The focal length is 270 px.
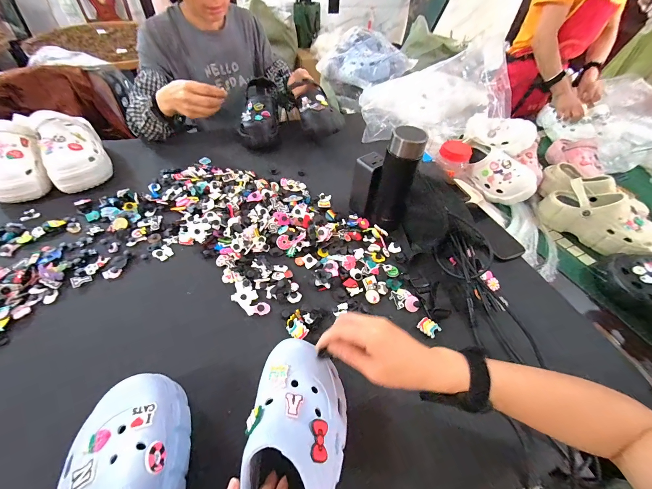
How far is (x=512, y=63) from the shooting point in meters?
1.17

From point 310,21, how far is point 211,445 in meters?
2.77

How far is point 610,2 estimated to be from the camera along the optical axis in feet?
3.02

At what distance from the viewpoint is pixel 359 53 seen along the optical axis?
3.396 feet

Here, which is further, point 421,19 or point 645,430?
point 421,19

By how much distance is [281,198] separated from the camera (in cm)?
62.8

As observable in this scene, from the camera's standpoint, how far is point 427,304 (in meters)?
0.47

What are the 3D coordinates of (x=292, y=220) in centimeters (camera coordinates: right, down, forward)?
(-7.1, -5.0, 57.4)

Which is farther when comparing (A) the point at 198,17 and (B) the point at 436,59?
(B) the point at 436,59

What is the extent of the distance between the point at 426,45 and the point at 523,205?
185.9 centimetres

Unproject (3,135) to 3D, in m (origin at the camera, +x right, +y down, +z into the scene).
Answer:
(-0.639, -0.216, 0.543)

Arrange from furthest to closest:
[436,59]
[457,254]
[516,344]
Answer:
[436,59]
[457,254]
[516,344]

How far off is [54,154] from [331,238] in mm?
584

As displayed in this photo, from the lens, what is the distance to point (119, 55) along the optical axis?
2.05m

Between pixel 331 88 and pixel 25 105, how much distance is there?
42.19 inches

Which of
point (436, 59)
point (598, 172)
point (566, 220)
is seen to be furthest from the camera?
point (436, 59)

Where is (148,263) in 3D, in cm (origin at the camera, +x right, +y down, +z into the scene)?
(-32.3, 3.4, 49.8)

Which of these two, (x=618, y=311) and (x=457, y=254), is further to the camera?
(x=618, y=311)

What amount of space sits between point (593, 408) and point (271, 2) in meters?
2.91

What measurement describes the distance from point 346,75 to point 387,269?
2.980ft

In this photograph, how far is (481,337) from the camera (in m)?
0.44

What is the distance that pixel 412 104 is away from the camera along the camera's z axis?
872 millimetres

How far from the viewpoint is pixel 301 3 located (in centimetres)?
215.6
